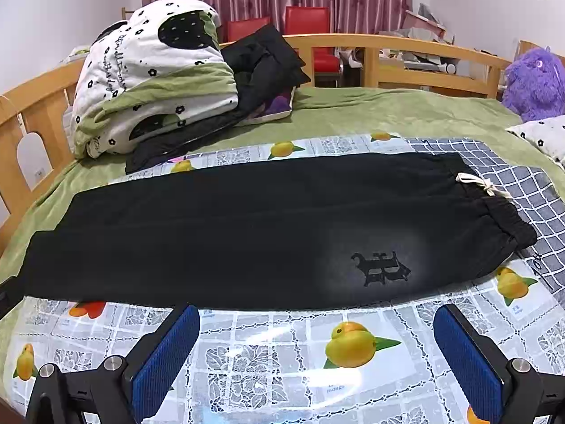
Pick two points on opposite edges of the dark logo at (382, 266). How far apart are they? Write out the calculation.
Physical size ≈ 6.1 cm
Opposite edges: (358, 269), (405, 265)
Apparent size = √((405 − 358)² + (269 − 265)²) = 47 px
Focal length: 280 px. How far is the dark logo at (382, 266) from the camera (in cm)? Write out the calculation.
Distance from the camera = focal length × physical size ÷ apparent size = 280 × 6.1 ÷ 47 = 36.3 cm
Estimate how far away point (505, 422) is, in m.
0.043
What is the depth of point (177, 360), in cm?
8.4
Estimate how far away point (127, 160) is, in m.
0.633
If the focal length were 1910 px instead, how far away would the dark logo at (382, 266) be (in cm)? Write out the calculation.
Distance from the camera = focal length × physical size ÷ apparent size = 1910 × 6.1 ÷ 47 = 247.9 cm
